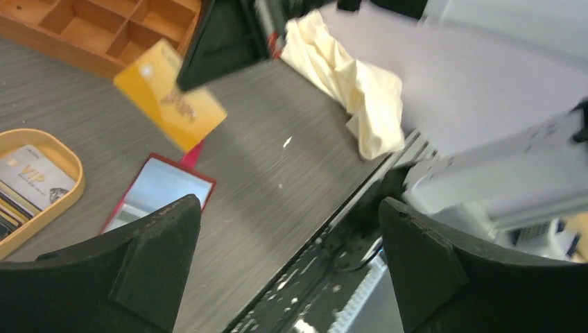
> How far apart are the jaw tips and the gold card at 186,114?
6.6 in
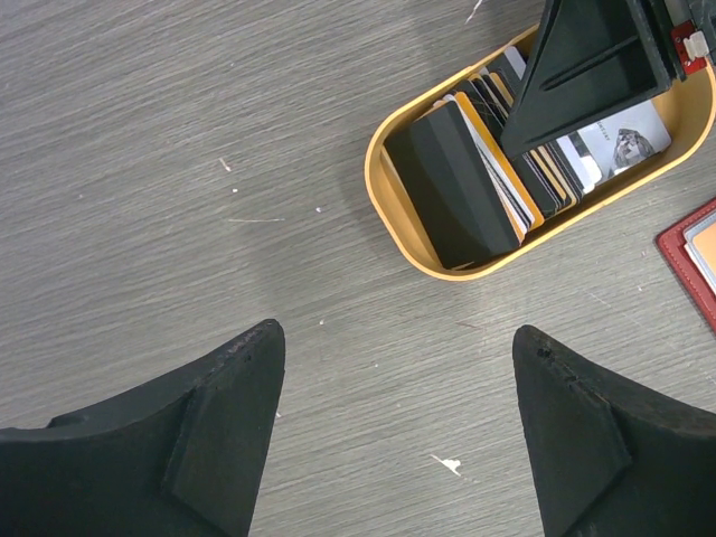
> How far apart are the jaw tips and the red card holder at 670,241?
8.8 in
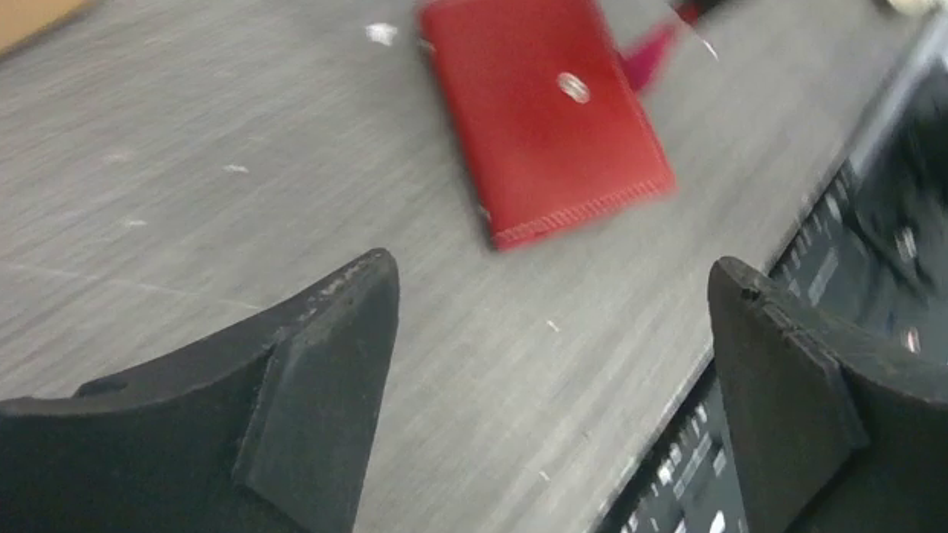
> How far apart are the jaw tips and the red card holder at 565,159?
4.3 in
